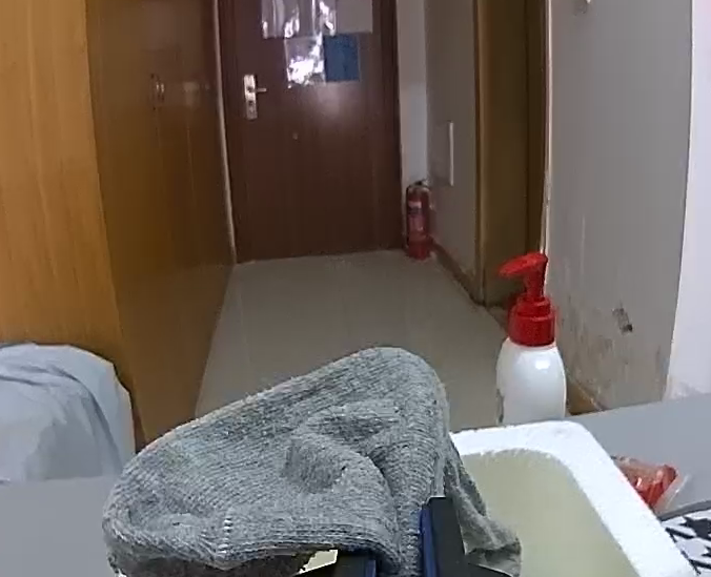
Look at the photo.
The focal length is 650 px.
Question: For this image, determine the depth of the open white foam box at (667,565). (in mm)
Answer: 168 millimeters

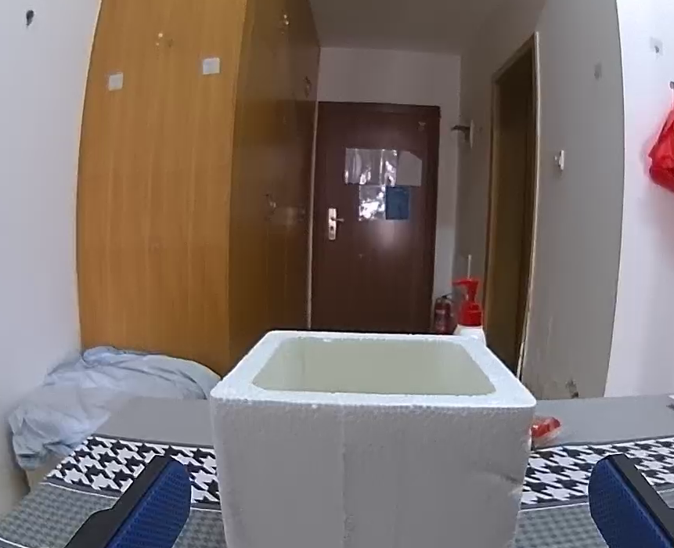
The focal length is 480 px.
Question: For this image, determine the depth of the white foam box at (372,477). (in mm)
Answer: 240 millimeters

